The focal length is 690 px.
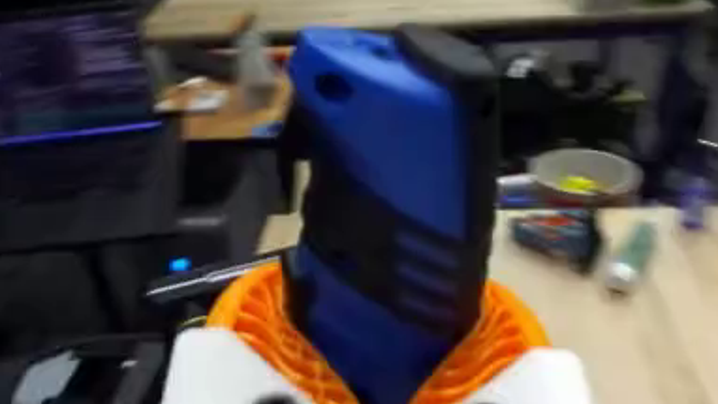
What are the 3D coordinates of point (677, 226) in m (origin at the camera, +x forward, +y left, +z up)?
(0.916, -0.426, -0.033)

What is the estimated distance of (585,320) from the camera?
2.517 ft

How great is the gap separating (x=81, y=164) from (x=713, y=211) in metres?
0.945

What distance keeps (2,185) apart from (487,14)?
156.9 cm

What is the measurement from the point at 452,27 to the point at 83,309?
4.812 feet

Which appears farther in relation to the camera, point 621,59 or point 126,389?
point 621,59

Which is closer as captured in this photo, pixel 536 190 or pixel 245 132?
pixel 536 190

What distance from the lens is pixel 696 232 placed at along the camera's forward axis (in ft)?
2.971

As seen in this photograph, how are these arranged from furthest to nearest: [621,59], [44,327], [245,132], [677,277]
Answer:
[621,59] > [44,327] > [245,132] > [677,277]

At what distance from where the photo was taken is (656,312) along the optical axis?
0.774 m

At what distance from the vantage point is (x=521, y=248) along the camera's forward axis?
89.2cm

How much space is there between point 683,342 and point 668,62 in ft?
5.837

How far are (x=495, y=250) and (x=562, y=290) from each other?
10.9 cm

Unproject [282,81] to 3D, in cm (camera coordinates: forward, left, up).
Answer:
(171.3, 18.8, 29.7)

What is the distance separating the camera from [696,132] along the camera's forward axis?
225.8 cm

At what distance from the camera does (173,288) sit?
1.179 feet

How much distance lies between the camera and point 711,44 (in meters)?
2.235

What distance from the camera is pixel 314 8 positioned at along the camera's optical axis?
239.0 centimetres

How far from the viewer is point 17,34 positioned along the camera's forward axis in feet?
3.575

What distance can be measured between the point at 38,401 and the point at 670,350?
0.604 meters

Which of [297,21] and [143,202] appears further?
[297,21]

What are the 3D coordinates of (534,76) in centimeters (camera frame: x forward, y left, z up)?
(263.0, -66.9, 48.0)

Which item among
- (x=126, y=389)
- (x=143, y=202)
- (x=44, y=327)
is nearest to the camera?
(x=126, y=389)
